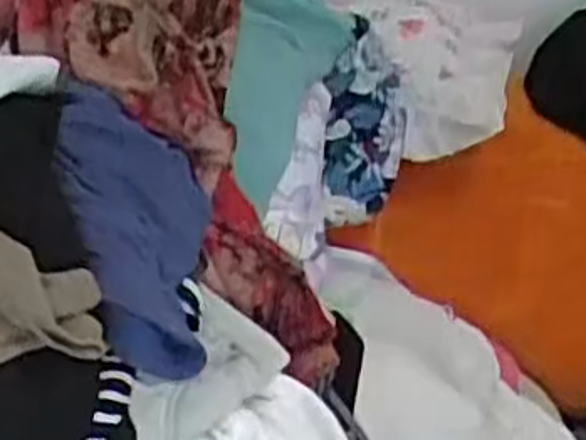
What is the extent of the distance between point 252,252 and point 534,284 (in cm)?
46.7

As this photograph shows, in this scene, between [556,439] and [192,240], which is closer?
[192,240]

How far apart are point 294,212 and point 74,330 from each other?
0.351 metres

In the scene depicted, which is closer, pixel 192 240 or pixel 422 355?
pixel 192 240

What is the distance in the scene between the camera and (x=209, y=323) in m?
0.741

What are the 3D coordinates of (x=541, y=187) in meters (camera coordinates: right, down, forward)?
(0.273, -0.036, 1.176)

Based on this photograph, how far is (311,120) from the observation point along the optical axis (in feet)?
3.134

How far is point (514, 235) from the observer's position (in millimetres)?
1165

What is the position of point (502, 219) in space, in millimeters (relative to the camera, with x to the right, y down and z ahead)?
(227, -1, 1151)

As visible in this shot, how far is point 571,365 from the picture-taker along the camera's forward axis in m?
1.279

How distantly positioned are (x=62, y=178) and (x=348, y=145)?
0.401 meters

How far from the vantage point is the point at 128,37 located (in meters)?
0.875

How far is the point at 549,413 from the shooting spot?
1023mm

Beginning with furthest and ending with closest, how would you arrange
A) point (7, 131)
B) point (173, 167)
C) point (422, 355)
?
point (422, 355) → point (173, 167) → point (7, 131)

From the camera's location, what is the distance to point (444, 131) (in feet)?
3.551

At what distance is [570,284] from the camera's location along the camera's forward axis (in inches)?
48.40

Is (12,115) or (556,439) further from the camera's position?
(556,439)

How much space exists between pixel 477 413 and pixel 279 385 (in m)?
0.271

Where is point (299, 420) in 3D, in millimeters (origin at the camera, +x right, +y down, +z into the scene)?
(5, 144, 753)

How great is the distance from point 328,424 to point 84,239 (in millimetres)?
224

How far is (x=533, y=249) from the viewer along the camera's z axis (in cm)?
118.8

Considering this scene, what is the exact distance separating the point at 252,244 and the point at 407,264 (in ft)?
0.913

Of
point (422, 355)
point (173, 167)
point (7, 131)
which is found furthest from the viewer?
point (422, 355)
